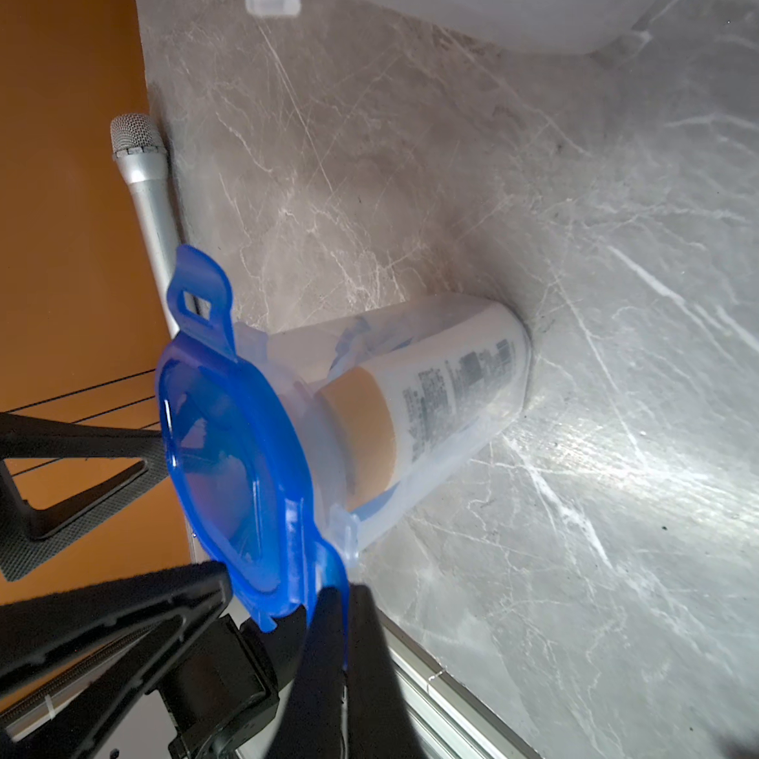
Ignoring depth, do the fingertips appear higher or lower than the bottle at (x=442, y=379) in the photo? lower
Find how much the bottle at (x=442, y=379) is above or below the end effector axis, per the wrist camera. up by 1.1 cm
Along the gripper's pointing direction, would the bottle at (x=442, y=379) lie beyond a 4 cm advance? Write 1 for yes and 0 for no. 1
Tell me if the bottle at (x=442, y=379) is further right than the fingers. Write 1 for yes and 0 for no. 1
